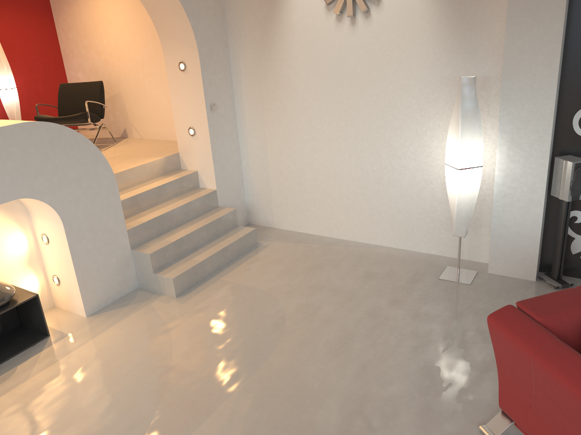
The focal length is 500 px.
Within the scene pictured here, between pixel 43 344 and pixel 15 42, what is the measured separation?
174 inches

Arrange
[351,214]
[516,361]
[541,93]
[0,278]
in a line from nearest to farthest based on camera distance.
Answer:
1. [516,361]
2. [541,93]
3. [0,278]
4. [351,214]

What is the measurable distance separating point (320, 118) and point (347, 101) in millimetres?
369

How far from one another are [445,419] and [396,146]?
8.87 ft

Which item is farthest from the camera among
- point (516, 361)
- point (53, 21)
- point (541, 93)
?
point (53, 21)

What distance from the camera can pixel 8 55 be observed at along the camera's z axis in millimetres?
6484

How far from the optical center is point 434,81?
14.8ft

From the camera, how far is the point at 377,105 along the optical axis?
4.87 m

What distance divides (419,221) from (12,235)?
3.72 metres

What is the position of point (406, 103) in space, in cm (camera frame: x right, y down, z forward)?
(109, -107, 471)

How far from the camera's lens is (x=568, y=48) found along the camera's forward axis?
153 inches

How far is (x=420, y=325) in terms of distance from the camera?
3.92 m

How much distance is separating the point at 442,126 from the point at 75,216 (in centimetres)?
332

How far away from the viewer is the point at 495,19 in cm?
409

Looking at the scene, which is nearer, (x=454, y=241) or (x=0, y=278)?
(x=0, y=278)

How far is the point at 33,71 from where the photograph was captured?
6.78 meters

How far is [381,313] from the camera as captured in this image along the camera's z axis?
13.5 feet

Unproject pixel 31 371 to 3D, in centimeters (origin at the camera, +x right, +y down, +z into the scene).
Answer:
(-193, 115, 374)

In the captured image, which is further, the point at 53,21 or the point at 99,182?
the point at 53,21

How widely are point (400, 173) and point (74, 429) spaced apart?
353 cm

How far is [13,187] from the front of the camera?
3.73 meters

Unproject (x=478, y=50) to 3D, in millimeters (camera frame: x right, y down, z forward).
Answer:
(1582, -1410, 4233)

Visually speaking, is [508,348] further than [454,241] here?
No
